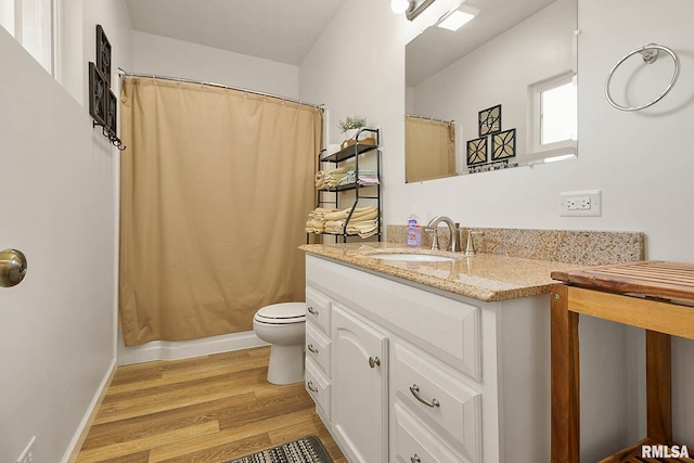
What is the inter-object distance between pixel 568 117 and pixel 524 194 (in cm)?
27

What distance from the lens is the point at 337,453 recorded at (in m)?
1.39

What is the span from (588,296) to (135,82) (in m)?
2.72

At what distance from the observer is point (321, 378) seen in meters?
1.48

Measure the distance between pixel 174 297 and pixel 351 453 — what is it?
170 cm

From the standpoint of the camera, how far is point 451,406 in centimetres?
75

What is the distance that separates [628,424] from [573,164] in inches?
28.3

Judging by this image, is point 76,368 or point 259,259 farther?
point 259,259

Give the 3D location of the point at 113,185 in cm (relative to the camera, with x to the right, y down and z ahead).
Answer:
(-148, -29, 210)

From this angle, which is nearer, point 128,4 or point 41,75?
point 41,75

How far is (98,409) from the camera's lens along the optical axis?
1.70 m

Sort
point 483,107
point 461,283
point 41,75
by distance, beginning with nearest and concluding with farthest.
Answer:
point 461,283 → point 41,75 → point 483,107

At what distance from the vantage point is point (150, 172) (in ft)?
7.45

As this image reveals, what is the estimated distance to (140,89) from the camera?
7.34ft

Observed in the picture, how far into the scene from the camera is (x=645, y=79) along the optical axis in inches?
33.6

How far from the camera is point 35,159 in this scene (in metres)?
1.02

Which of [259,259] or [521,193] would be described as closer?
[521,193]

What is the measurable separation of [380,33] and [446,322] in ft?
6.10

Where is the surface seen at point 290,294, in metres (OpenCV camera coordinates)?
(-0.46, 0.51, 2.68)

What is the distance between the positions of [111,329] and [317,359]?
4.76 ft

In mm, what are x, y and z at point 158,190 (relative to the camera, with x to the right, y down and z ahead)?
(-1303, -285, 2293)

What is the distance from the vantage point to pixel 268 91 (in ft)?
10.6

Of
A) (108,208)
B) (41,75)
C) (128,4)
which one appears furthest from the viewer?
(128,4)
